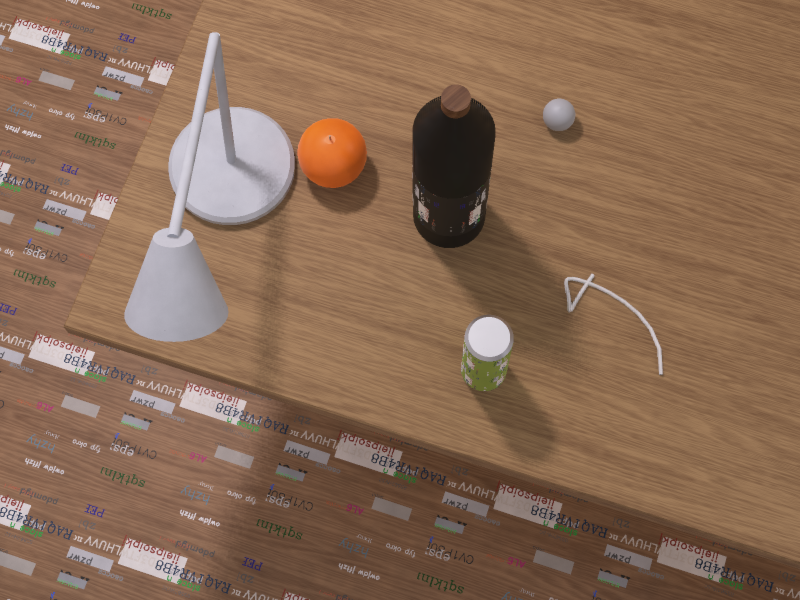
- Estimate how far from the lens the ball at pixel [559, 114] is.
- 169 cm
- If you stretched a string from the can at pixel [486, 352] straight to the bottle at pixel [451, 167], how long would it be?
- 20 cm
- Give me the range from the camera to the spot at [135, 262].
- 168 cm
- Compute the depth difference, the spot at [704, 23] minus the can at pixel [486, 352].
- 27 cm
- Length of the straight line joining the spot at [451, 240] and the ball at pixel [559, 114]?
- 21 cm
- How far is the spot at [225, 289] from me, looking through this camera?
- 167 cm
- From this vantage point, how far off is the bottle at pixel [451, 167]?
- 146 cm
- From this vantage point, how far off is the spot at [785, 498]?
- 158 cm
